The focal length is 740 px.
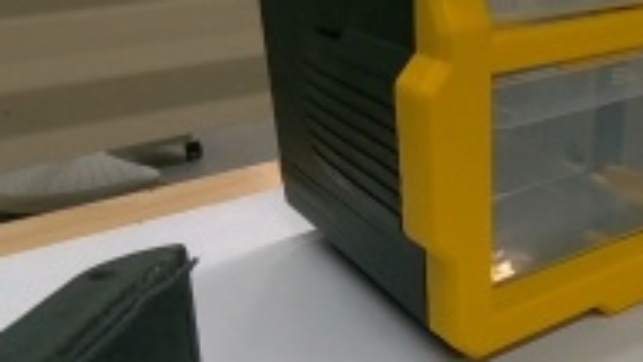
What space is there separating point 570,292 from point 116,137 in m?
1.176

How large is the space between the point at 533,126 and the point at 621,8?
0.052m

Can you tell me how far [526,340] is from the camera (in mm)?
275

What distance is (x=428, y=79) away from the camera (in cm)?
21.6

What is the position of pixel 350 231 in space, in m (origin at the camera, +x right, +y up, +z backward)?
(0.013, -0.021, -0.308)

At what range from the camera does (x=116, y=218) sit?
0.444 metres

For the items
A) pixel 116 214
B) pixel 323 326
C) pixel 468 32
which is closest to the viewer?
pixel 468 32

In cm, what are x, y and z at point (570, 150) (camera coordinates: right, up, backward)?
(9.3, 1.2, -26.6)

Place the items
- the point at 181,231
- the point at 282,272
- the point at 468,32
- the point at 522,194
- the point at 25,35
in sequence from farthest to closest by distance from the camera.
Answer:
the point at 25,35, the point at 181,231, the point at 282,272, the point at 522,194, the point at 468,32

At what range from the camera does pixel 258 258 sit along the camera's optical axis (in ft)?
1.188

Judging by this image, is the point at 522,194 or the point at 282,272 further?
the point at 282,272

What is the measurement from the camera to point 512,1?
9.12 inches

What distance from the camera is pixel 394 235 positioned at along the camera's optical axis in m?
0.270

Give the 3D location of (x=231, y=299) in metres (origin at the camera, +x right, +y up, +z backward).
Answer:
(-0.037, -0.052, -0.330)

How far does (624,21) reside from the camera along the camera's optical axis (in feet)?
0.800

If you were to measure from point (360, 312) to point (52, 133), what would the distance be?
110.3cm

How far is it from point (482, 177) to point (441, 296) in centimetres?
4.6

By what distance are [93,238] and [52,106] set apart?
956mm

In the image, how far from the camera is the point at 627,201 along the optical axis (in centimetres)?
28.8

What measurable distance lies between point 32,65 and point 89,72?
82 mm

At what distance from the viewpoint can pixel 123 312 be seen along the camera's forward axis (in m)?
0.082

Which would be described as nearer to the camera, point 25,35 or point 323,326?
point 323,326
